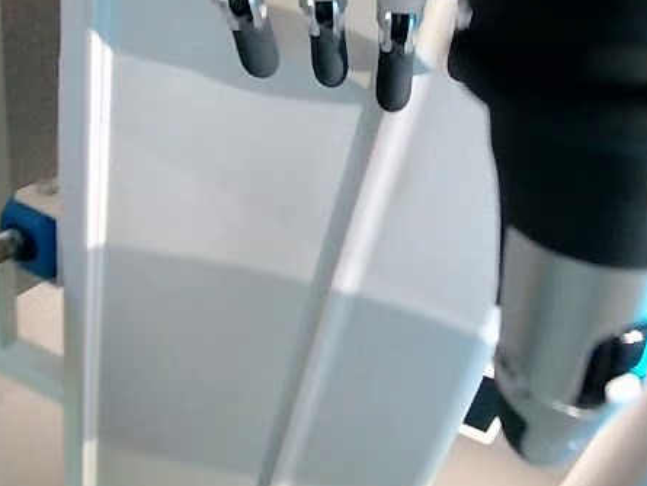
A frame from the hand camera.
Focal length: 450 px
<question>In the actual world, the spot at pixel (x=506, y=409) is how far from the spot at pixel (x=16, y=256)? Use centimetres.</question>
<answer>32.9</answer>
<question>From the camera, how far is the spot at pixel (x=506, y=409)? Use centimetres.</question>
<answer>7.7</answer>
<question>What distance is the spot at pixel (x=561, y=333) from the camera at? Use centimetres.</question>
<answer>6.1</answer>
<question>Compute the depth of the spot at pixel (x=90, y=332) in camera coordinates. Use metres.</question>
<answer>0.244</answer>
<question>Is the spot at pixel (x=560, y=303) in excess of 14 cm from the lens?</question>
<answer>Nope.</answer>
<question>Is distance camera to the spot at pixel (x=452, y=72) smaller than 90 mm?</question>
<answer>Yep.</answer>
